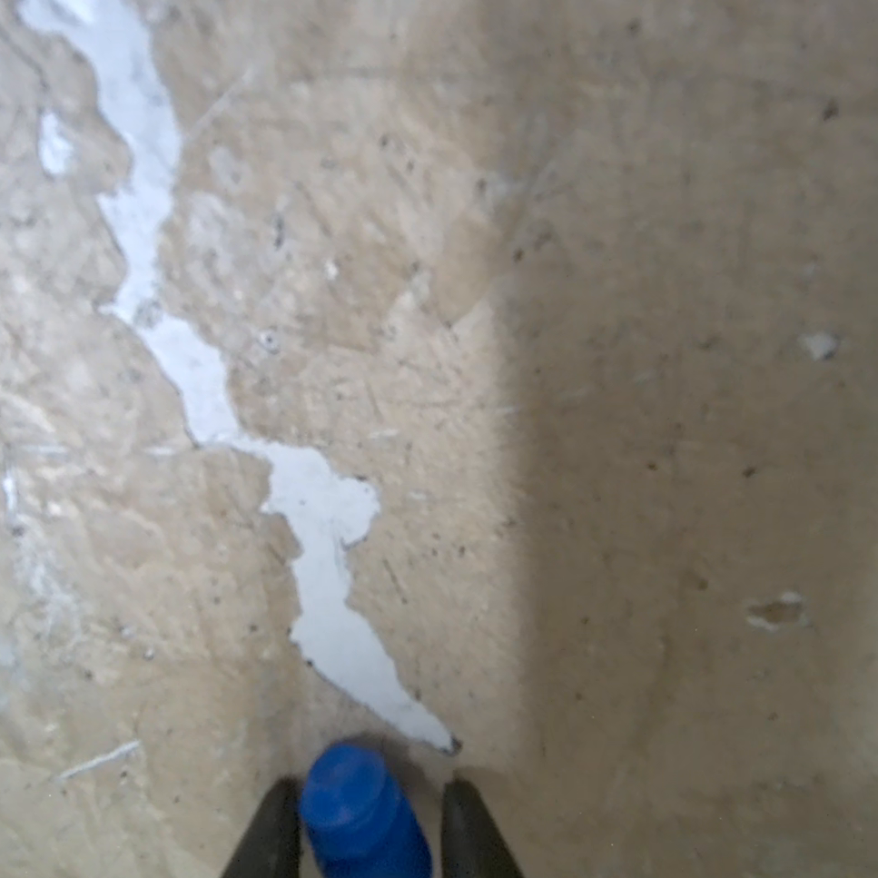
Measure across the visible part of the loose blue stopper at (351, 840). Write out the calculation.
Actual size ≈ 1.5 cm
Edges: (315, 859), (413, 810)
Apparent size = √((413 - 315)² + (859 - 810)²) = 110 px
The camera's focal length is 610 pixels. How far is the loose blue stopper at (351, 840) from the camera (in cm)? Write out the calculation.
Depth = focal length × actual size / apparent size = 610 × 1.5 / 110 = 8.3 cm
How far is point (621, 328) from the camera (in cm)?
7.5
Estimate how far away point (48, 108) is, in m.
0.061
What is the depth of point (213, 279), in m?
0.068
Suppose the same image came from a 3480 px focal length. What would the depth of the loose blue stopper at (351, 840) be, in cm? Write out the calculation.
Depth = focal length × actual size / apparent size = 3480 × 1.5 / 110 = 47.5 cm
